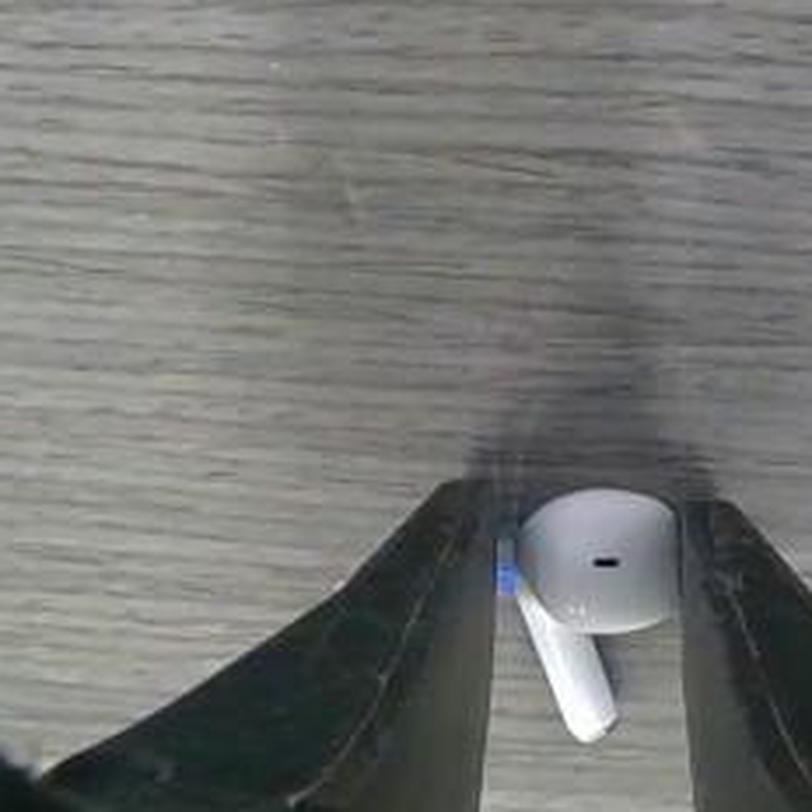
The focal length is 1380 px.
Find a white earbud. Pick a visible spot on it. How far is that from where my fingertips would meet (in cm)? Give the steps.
Where the fingertips would meet: at (581, 535), depth ≈ 14.9 cm
White earbud: at (596, 554), depth ≈ 14.4 cm
Ahead = object depth - fingertip depth = 14.4 - 14.9 = -0.5 cm
Right of the fingertips ≈ 0.2 cm
Down from the fingertips ≈ 0.2 cm
Straight-line distance = √(ahead² + right² + down²) = √((-0.5)² + 0.2² + 0.2²) = 0.6 cm
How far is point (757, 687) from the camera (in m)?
0.09
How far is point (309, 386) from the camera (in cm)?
14.7
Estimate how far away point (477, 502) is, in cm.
14.2
